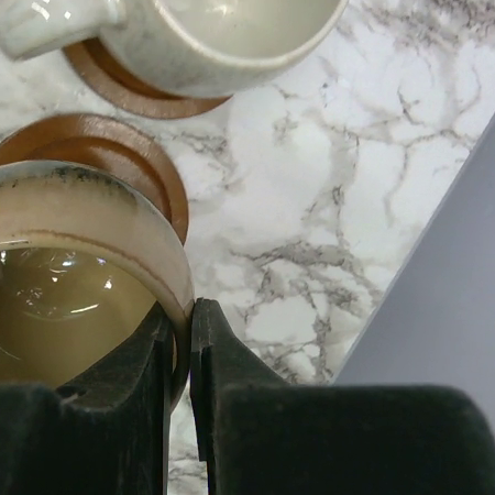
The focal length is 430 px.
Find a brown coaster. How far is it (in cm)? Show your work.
Pixel: (110, 151)
Edge pixels: (16, 131), (185, 195)
Size in pixels = sqrt((185 - 16)**2 + (195 - 131)**2) = 181 px
Physical size ~ 8.9 cm
Distance = focal length * physical size / size in pixels = 430 * 8.9 / 181 = 21.1 cm
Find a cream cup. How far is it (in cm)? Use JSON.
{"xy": [204, 30], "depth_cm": 21.4}
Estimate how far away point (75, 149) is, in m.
0.212
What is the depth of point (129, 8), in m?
0.131
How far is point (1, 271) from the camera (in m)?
0.164
